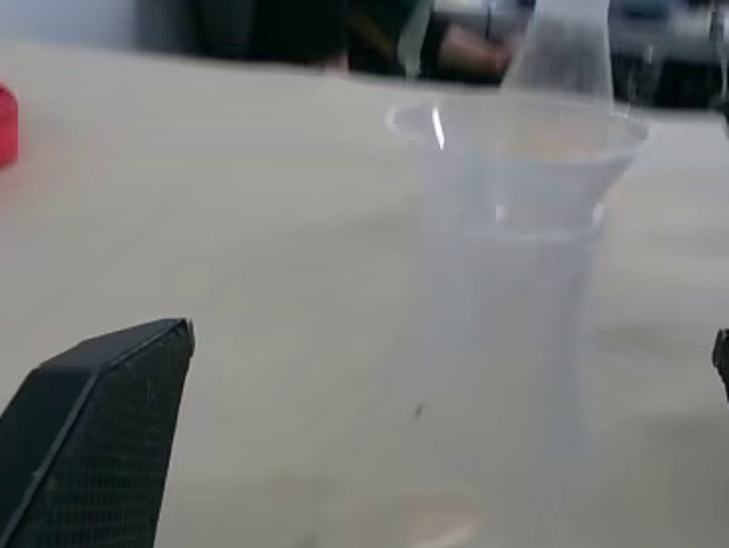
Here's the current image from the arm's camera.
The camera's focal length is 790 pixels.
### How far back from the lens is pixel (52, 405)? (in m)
~0.071 meters

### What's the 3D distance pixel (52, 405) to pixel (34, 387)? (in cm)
~0.4 centimeters

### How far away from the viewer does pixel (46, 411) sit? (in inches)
~2.7 inches

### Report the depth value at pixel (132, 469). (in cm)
~7.9 centimeters

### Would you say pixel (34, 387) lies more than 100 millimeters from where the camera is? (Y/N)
N

